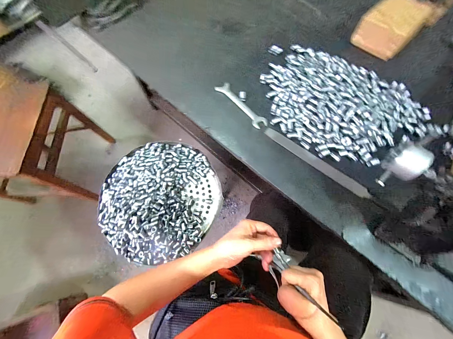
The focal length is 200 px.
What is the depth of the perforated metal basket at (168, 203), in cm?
61.7
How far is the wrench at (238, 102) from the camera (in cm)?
50.9
